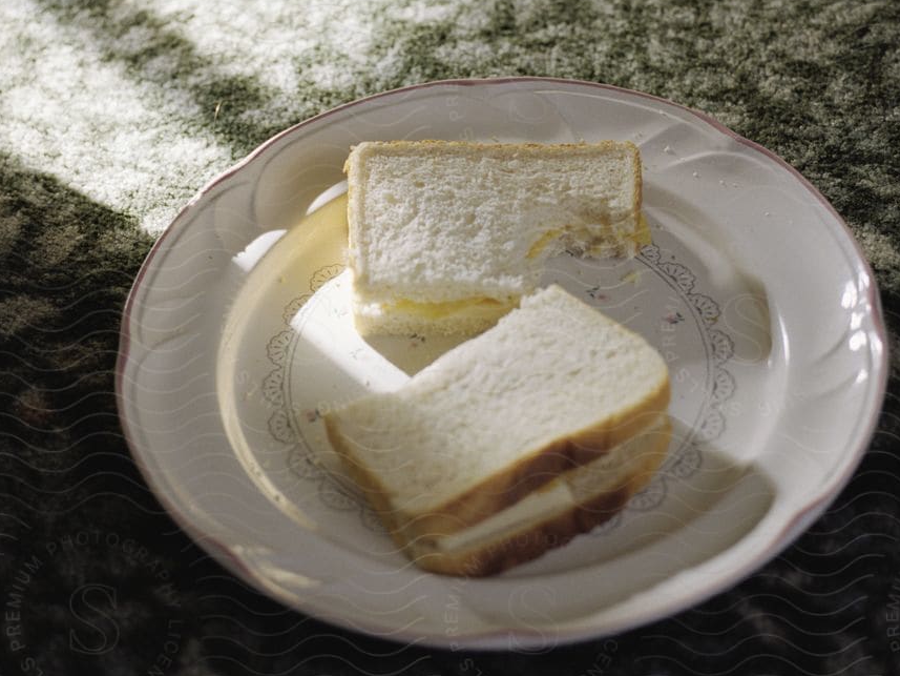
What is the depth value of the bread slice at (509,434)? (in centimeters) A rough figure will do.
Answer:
57 cm
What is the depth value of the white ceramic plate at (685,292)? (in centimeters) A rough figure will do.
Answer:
62 cm
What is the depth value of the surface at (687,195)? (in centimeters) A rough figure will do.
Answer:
64 cm
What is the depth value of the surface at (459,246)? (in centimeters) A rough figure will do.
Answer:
62 cm
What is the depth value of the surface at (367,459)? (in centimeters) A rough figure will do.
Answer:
57 cm
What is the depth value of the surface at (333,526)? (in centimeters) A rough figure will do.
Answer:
57 cm
